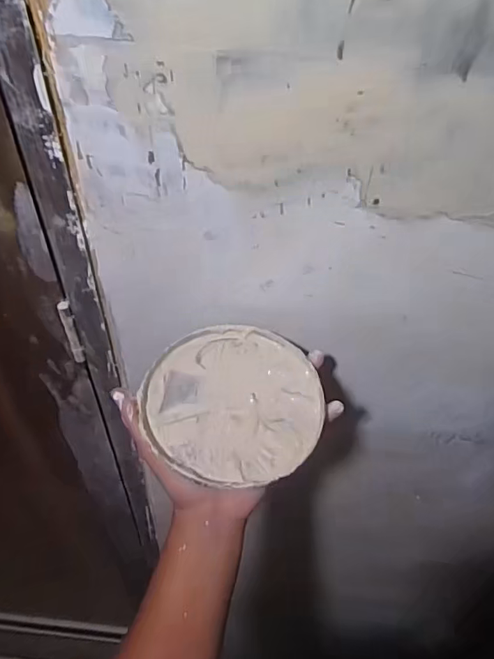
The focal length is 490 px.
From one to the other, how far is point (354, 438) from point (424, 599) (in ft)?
1.591

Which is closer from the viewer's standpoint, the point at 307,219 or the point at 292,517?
the point at 307,219

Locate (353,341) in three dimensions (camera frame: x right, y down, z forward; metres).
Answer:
(0.104, 0.012, 0.476)

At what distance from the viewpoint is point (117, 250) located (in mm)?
428

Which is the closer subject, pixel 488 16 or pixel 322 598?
pixel 488 16

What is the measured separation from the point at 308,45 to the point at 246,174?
96mm

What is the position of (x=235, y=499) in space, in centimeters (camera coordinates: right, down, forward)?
(-0.9, 13.2, 38.0)

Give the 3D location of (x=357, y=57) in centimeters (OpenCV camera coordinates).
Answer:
(6.9, -16.9, 30.3)

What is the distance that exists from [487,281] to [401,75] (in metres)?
0.189

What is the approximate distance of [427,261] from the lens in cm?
40.1

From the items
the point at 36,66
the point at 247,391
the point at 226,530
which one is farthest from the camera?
the point at 247,391

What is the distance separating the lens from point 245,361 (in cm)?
44.4

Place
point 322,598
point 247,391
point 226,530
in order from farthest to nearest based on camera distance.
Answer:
point 322,598 > point 247,391 > point 226,530

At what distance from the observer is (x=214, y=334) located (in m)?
0.454

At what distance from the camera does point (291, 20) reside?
29.2 centimetres

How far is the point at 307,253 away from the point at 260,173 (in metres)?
0.080

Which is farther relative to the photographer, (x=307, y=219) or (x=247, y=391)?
(x=247, y=391)

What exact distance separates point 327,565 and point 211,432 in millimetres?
635

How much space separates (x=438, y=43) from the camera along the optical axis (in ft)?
0.963

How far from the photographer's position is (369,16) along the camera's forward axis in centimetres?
28.7

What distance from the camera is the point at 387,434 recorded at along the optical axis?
0.580 meters

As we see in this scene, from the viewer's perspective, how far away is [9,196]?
0.409 m

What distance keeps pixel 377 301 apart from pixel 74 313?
0.293 metres
